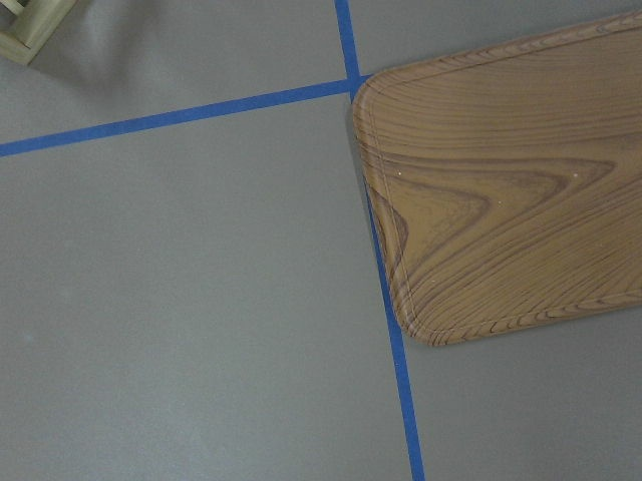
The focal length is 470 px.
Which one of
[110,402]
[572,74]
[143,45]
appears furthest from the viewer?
[110,402]

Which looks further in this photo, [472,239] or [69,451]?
[69,451]

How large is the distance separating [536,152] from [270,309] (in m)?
0.24

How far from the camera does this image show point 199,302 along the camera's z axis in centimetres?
38.0

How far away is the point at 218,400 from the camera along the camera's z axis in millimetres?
386

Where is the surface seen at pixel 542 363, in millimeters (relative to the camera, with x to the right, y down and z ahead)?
(176, 96, 371)

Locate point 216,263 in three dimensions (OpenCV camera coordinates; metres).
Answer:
(-0.085, 0.016, 0.377)

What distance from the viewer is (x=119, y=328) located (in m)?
0.39

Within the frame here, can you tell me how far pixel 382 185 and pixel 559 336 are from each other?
18.4cm

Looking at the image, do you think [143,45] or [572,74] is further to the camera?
[143,45]

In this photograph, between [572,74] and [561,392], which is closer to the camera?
[572,74]

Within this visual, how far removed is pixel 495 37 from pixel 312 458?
1.192 ft

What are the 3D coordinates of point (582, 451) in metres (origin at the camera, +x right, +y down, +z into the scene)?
(0.211, 0.169, 0.376)

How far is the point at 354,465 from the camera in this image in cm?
38.5

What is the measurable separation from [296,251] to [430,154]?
0.13m

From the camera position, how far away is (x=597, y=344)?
0.37m

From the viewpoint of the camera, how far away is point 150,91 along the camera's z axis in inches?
14.47

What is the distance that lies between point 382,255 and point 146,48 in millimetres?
245

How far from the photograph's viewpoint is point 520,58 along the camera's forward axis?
34.2 centimetres

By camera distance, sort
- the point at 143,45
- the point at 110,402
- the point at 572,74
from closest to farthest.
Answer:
the point at 572,74
the point at 143,45
the point at 110,402

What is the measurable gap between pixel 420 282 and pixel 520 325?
84 millimetres

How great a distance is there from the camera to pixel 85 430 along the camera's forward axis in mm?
394

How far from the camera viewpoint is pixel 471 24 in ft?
1.15
